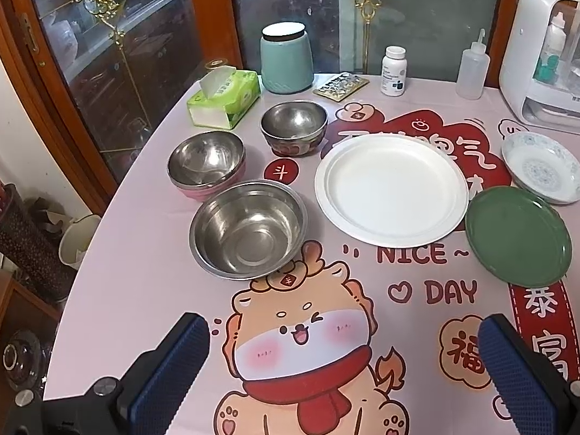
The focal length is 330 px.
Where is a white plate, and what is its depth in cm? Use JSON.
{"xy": [388, 190], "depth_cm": 49.4}
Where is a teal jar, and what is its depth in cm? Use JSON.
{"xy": [286, 53], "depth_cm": 59.5}
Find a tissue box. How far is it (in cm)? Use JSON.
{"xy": [226, 92], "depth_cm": 58.1}
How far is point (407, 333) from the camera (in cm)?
36.6
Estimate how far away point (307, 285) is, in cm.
40.4
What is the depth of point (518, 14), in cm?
51.2
